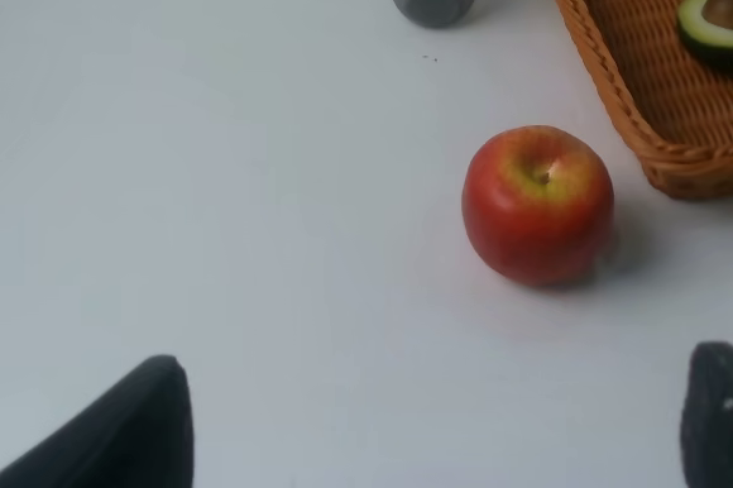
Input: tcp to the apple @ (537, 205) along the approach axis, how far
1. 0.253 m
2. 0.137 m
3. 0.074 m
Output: 1. 0.253 m
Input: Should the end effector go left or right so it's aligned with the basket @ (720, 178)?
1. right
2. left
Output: 1. right
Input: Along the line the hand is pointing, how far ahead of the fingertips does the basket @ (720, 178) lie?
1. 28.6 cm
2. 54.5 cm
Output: 1. 28.6 cm
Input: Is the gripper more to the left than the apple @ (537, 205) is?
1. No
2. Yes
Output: 2. Yes
